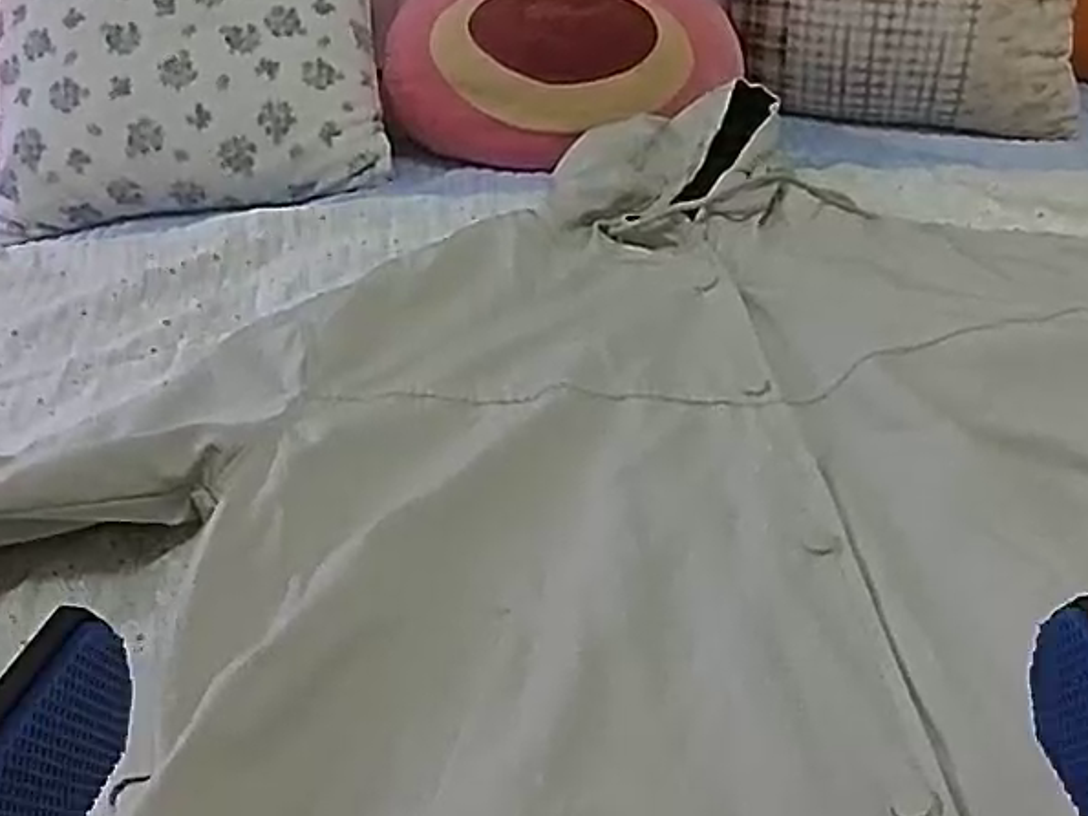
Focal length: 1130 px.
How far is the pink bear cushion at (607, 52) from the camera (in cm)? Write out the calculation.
True size ≈ 34.8 cm
Edges: (389, 32), (741, 65)
Size in pixels = sqrt((741 - 389)^2 + (65 - 32)^2) = 354 px
Distance from the camera = focal length * true size / size in pixels = 1130 * 34.8 / 354 = 111.1 cm
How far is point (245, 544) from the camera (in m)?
0.503
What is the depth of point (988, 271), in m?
0.708
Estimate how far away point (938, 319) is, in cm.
65.4
